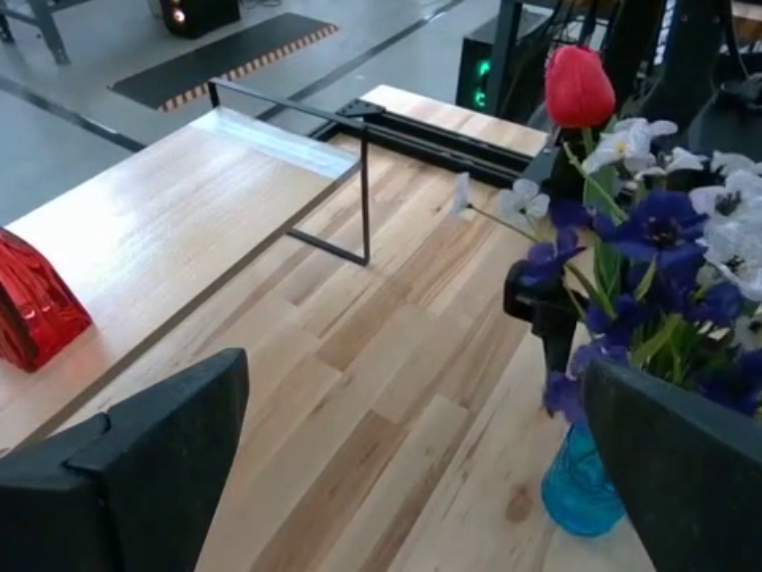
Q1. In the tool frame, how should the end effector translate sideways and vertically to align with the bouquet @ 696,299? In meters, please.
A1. You'd move 0.122 m right and 0.021 m down.

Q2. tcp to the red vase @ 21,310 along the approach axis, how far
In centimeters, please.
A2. That'd be 19.3 cm.

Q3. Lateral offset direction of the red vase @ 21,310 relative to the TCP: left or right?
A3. Hmm, left.

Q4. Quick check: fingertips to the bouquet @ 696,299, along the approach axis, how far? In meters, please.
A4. Estimated 0.102 m.

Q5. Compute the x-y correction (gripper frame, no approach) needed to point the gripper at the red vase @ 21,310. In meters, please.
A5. Go 0.229 m left and 0.063 m down.

